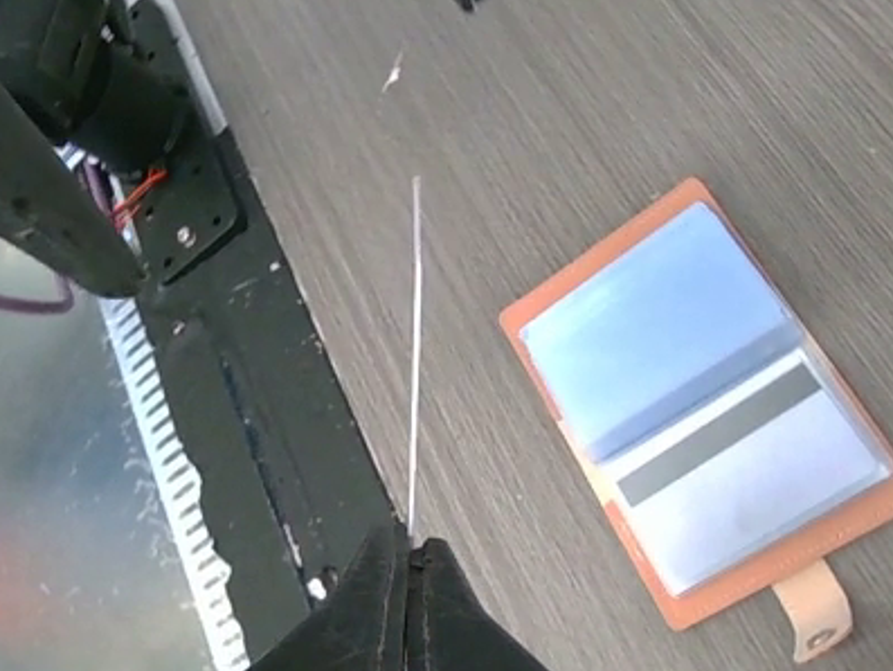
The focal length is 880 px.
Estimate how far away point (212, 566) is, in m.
0.466
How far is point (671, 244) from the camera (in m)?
0.366
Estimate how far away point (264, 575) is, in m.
0.449
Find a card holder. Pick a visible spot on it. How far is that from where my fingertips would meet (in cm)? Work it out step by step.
Where the fingertips would meet: at (407, 549), depth ≈ 14.9 cm
Card holder: at (732, 460), depth ≈ 34.1 cm
Forward = object depth - fingertip depth = 34.1 - 14.9 = 19.2 cm
Right of the fingertips ≈ 12.2 cm
Down from the fingertips ≈ -1.1 cm
Straight-line distance = sqrt(forward^2 + right^2 + down^2) = sqrt(19.2^2 + 12.2^2 + (-1.1)^2) = 22.8 cm
